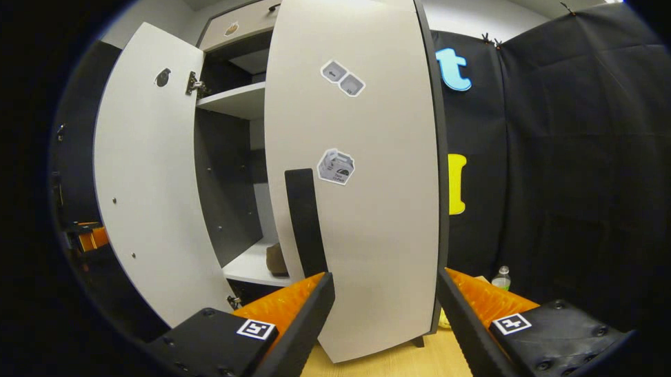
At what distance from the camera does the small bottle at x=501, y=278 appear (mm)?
495 millimetres

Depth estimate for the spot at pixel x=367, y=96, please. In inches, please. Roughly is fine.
12 inches

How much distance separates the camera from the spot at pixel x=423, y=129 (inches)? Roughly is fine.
12 inches

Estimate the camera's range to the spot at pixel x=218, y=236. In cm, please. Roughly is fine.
49 centimetres

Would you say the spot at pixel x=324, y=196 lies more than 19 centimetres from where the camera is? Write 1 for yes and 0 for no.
1

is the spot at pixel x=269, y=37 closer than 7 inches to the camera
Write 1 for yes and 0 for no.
0

